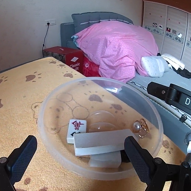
The distance between the lens and the point at (163, 65) is 123 cm.
From the pink quilt seen at (118, 48) to the point at (59, 67) it is 81 cm.
Of the mahjong tile seen at (75, 130) and the bowl seen at (99, 92), the one farther from the camera is the bowl.
From the camera's viewpoint, the farther of the red box seen at (68, 55) and the pink quilt seen at (118, 48) is the red box.
